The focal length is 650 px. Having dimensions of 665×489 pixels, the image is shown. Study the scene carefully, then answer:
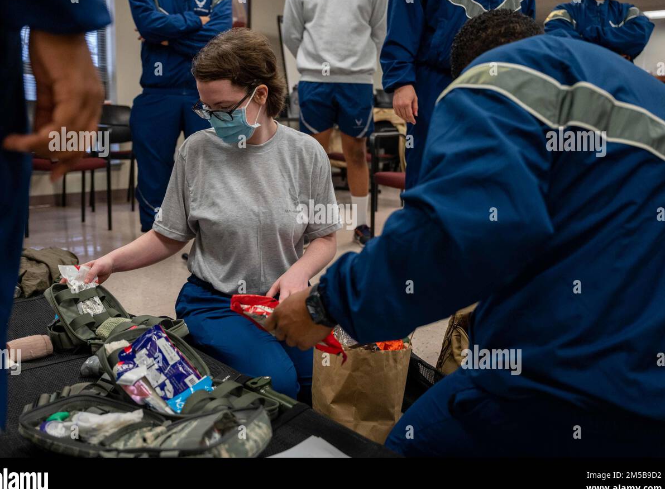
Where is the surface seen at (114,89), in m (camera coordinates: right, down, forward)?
(-2.31, -1.64, 6.83)

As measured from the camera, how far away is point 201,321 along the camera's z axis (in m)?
1.87

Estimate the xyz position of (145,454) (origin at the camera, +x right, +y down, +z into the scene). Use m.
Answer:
(-0.32, 0.35, 1.10)

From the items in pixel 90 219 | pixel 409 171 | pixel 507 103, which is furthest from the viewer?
pixel 90 219

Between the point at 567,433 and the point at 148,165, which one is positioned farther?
the point at 148,165

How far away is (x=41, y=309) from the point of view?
2124mm

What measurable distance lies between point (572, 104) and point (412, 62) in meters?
1.96

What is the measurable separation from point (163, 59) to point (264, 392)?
3028 mm

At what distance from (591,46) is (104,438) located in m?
1.09

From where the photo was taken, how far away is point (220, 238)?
6.27 feet

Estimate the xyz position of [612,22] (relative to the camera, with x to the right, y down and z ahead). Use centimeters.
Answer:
(157, -124, 364)

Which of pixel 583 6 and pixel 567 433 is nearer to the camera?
pixel 567 433

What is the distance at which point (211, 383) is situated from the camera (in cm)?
145

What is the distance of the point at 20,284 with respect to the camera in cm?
227

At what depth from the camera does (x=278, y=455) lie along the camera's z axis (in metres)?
1.18

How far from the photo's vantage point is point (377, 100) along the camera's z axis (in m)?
9.59

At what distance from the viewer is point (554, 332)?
39.8 inches

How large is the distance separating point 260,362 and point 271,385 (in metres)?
0.20

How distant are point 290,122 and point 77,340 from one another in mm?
6973

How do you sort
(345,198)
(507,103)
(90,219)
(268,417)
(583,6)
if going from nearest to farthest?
(507,103) → (268,417) → (583,6) → (90,219) → (345,198)

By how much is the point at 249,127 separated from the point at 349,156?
266 cm

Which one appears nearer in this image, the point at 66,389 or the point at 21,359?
the point at 66,389

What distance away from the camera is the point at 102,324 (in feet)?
5.77
